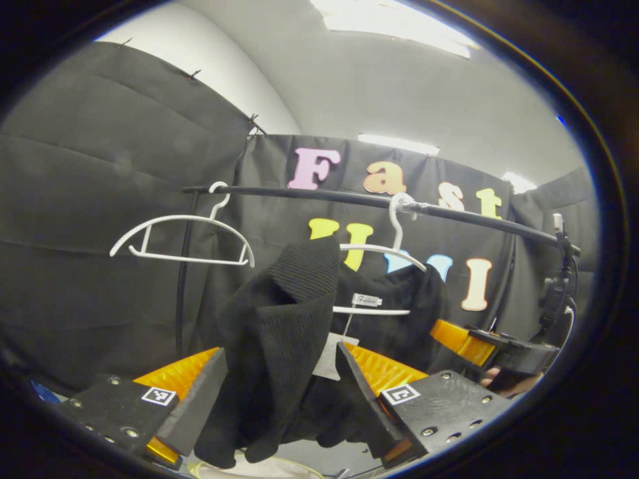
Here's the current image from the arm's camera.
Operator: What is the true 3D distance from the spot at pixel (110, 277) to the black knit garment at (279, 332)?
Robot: Approximately 91.9 cm.
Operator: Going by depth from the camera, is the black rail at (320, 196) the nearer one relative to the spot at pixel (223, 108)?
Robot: Yes.
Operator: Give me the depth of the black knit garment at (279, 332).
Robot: Approximately 16.0 cm.
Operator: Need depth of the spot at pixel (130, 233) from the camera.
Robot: Approximately 24.5 cm.
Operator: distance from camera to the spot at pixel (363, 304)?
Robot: Approximately 30.0 cm.
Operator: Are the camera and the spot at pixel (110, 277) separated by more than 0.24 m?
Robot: Yes.
